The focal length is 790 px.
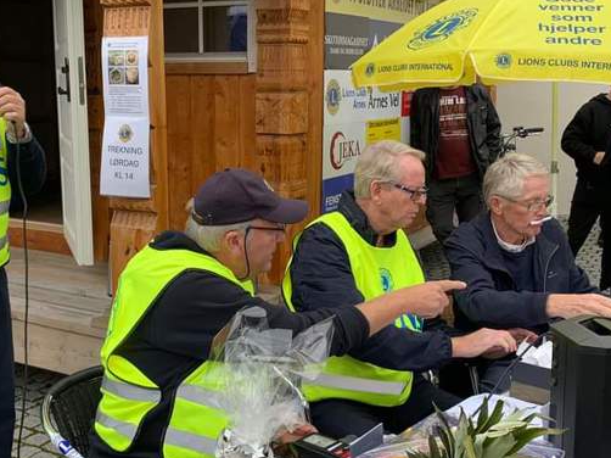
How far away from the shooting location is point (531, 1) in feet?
11.5

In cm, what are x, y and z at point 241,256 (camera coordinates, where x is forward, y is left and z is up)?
(219, 18, -8)

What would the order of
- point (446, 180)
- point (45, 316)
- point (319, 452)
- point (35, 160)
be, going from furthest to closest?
1. point (446, 180)
2. point (45, 316)
3. point (35, 160)
4. point (319, 452)

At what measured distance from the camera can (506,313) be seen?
9.68ft

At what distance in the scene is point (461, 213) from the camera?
6692 millimetres

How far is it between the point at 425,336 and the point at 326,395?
387 mm

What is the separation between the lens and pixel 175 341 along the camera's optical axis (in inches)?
78.6

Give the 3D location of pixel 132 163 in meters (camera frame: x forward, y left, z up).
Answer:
(3.64, 0.81, 0.30)

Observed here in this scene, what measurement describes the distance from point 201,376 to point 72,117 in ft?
9.65

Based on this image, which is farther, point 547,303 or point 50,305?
point 50,305

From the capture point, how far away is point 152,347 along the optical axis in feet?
6.66

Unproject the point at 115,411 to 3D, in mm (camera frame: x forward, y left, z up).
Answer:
(2095, 511, -489)

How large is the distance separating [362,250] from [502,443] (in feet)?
4.16

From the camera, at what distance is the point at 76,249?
15.2ft

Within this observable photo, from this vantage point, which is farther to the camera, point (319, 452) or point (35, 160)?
point (35, 160)

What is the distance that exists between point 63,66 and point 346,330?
327cm

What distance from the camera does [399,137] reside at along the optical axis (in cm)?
665

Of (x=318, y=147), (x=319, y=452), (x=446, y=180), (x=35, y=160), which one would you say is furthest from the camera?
(x=446, y=180)

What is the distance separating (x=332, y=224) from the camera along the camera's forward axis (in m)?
2.75

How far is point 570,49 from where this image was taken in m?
3.26

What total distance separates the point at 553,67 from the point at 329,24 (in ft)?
6.87

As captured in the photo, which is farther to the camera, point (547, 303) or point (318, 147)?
point (318, 147)

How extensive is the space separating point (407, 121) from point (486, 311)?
3960 mm
